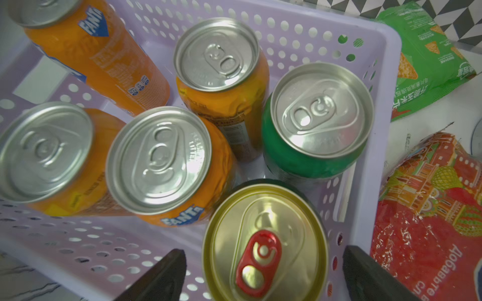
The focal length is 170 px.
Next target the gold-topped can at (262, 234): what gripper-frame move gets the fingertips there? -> right 0.003 m, up 0.024 m, back 0.008 m
